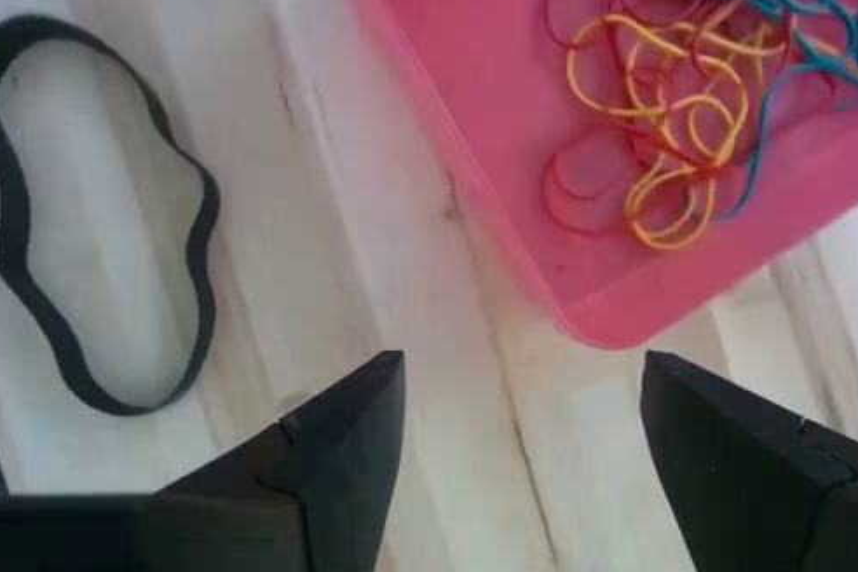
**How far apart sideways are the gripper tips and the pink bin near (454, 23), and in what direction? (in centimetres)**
Left by 2.1cm

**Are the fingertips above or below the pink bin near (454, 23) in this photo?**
Below

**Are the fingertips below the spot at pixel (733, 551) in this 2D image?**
No

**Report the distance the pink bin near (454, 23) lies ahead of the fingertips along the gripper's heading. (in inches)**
Roughly 6.1in

